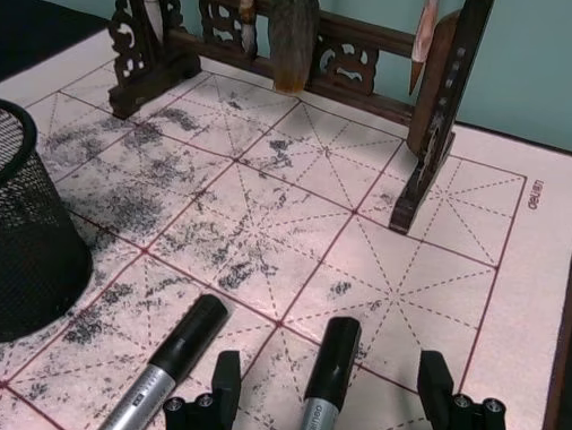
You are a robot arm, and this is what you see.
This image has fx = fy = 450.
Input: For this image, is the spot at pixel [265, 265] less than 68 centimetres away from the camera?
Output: Yes.
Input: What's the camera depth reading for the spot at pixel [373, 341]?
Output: About 23.8 centimetres.
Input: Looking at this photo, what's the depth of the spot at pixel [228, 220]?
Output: About 30.0 centimetres.
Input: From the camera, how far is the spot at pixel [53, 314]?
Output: About 24.7 centimetres.
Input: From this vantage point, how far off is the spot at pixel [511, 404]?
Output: About 21.0 centimetres.
